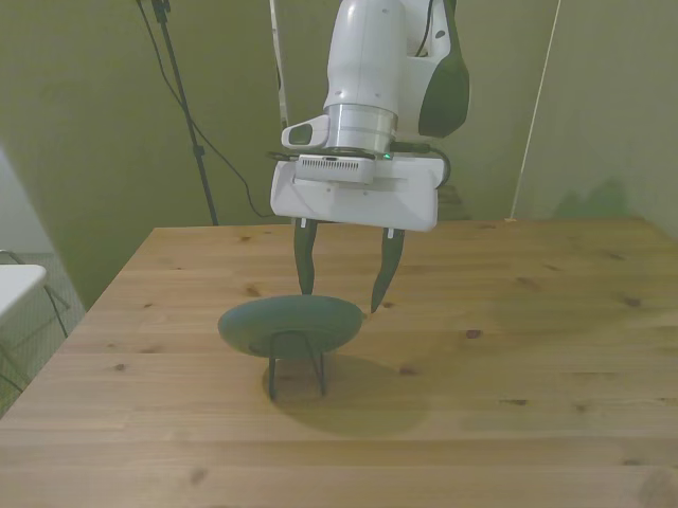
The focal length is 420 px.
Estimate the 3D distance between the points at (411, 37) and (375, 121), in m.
0.292
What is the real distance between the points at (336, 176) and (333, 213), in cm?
4.3
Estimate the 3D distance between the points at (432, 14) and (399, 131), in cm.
18.8
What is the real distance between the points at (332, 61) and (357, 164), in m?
0.116
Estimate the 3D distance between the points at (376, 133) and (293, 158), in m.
0.105
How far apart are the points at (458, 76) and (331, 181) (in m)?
0.203
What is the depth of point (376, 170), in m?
0.458
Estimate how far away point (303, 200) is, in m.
0.493
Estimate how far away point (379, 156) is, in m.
0.457
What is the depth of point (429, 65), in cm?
51.2
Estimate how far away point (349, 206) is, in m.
0.471
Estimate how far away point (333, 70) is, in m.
0.456
